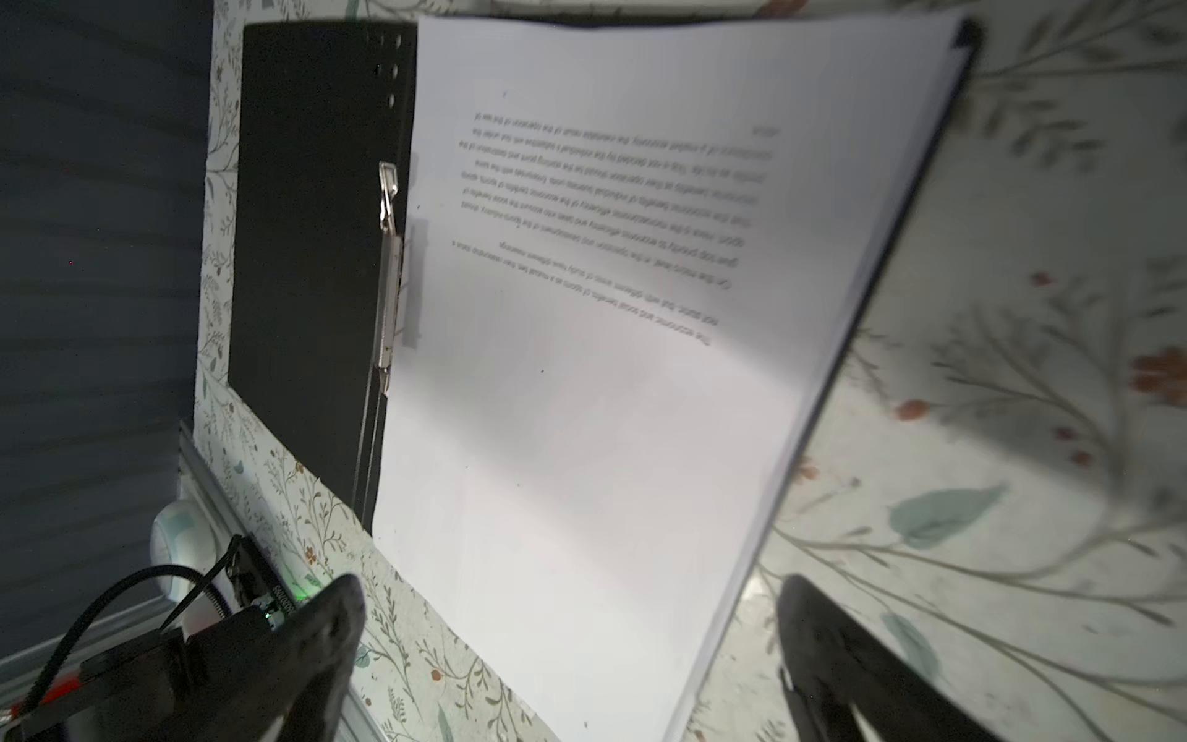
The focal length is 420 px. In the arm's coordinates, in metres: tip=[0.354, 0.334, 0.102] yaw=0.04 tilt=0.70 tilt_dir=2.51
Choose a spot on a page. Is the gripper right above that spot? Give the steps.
Page: pixel (657, 194)
Where the gripper would land: (689, 484)
Error right in the picture ≈ -0.011 m
Error up in the picture ≈ 0.108 m
Picture right, in the arm's axes = (cos(yaw), sin(yaw)) = (cos(0.04), sin(0.04)) = (0.999, 0.040)
Picture up, in the arm's axes = (-sin(yaw), cos(yaw)) = (-0.040, 0.999)
Move = error right × picture right + error up × picture up = -0.011 × (0.999, 0.040) + 0.108 × (-0.040, 0.999) = (-0.015, 0.107) m
New position = tip + move = (0.354, 0.334) + (-0.015, 0.107) = (0.339, 0.441) m
Distance to move = √((-0.015)² + 0.107²) = 0.108 m
Lined up (within 0.02 m)? 0.108 ≥ 0.02, so no
